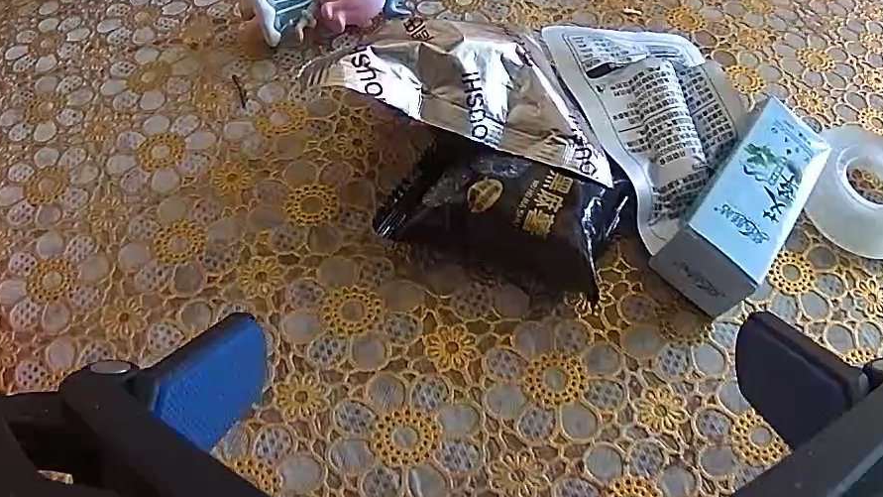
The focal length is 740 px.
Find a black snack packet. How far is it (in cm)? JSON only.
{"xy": [522, 217], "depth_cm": 21.7}
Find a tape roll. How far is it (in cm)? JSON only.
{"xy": [869, 226], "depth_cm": 25.3}
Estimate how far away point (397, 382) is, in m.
0.21
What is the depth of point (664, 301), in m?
0.24
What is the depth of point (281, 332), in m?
0.22
